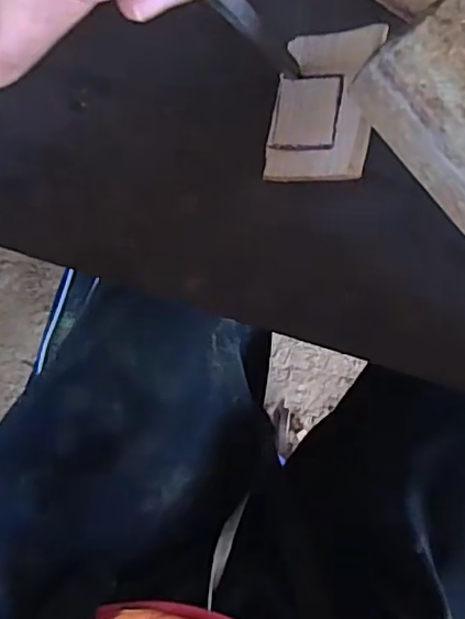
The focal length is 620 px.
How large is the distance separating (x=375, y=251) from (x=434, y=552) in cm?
23.9

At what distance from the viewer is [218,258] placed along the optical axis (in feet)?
0.850

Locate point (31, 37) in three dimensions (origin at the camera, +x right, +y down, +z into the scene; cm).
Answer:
(-5.2, -7.0, 16.0)

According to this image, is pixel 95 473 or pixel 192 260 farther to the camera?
pixel 95 473

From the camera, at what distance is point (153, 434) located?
39.3 cm

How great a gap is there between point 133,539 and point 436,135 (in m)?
0.309

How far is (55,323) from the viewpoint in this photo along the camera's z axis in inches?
16.43

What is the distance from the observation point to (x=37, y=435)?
0.391 metres

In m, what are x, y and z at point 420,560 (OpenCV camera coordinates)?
(0.121, 0.159, 0.397)

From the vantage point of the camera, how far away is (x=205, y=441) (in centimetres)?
41.2

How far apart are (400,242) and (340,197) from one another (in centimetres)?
3.3

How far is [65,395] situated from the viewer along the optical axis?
0.388 m

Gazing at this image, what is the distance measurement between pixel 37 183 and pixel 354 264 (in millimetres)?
138

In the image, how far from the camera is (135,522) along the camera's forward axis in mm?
393

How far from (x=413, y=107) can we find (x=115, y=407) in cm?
26.7

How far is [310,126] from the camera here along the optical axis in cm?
24.4

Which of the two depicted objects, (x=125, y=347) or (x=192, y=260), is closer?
(x=192, y=260)

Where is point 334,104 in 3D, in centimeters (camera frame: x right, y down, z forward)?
(4.1, -8.1, 23.8)

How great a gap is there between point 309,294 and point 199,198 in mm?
62

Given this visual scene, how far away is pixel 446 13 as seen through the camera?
0.179 meters
